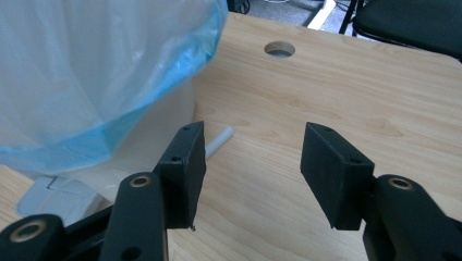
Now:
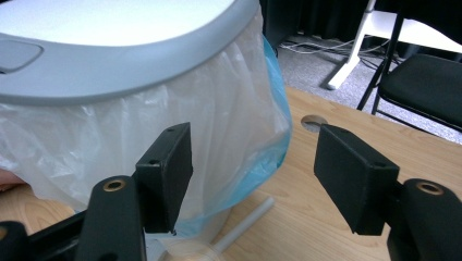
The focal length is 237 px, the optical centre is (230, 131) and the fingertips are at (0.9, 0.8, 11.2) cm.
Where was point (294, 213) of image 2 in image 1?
[257, 141]
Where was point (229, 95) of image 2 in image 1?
out of view
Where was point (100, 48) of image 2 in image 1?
out of view
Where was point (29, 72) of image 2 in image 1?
out of view
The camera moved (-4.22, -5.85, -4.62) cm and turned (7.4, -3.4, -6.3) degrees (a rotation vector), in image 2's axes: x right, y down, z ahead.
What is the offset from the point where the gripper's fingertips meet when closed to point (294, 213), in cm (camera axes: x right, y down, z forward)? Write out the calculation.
Match in image 1: (257, 141)
Lens distortion: small
Without the rotation = (257, 141) rotated by (-7.4, 3.4, 6.3) degrees = (269, 176)
Shift in y = 176 - 213 = -37 px
Pixels from centre = 176 - 131 = 45 px
Depth = (focal length * move down - pixels from centre * move ahead) / shift = (237 * (-5.85) - 45 * (-4.62)) / (-37) = (-1386.45 - (-207.9)) / (-37) = -1178.55 / (-37) = 31.9 cm
Right of the camera ≈ 8.7 cm
Down from the camera ≈ 11.2 cm
From the fingertips = (right, down, depth) - fingertips = (8.7, 11.2, 31.9) - (0.9, 0.8, 11.2) = (7.8, 10.4, 20.7) cm
Between the fingers? no
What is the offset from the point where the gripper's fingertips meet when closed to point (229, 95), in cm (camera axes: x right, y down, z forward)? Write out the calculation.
Match in image 1: out of view, so can't triangulate
Depth by eye ≈ 14.3 cm
Right of the camera = (x - centre x) * depth / focal length = (229 - 230) * 14.3 / 237 = -0.1 cm
Down from the camera = (y - centre y) * depth / focal length = (95 - 131) * 14.3 / 237 = -2.2 cm
From the fingertips = (right, down, depth) - fingertips = (-0.1, -2.2, 14.3) - (0.9, 0.8, 11.2) = (-1.0, -3.0, 3.1) cm
Between the fingers? no
